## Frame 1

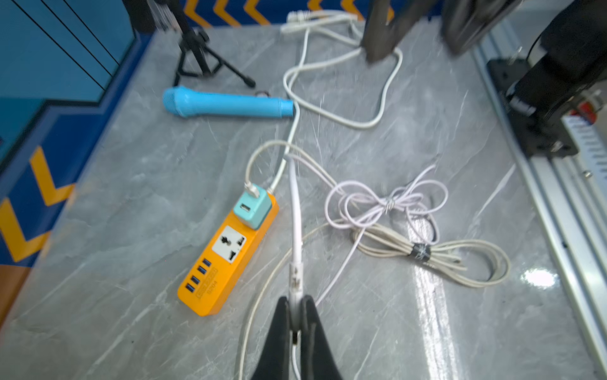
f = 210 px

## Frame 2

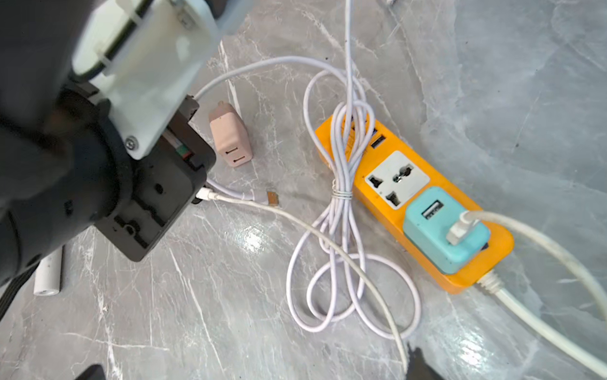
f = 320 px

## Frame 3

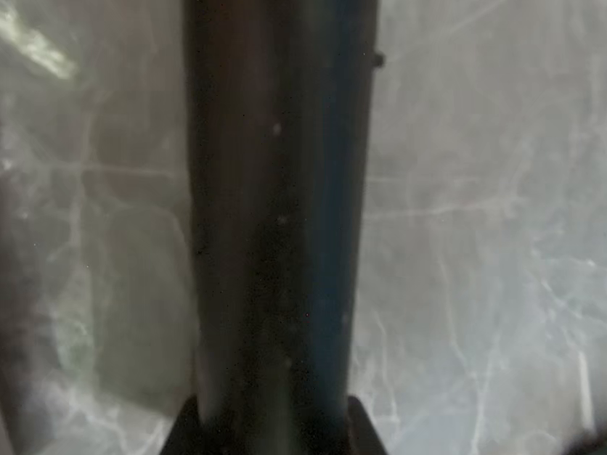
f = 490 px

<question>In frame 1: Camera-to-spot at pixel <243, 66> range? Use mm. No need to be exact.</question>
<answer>457</answer>
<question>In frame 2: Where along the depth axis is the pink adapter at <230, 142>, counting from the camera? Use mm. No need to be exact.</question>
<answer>300</answer>
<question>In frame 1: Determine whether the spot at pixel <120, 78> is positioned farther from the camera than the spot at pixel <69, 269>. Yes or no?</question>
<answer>yes</answer>
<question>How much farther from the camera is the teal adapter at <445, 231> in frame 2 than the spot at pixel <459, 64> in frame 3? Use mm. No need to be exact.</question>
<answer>118</answer>
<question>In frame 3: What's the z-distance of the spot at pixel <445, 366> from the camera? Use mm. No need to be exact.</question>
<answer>113</answer>
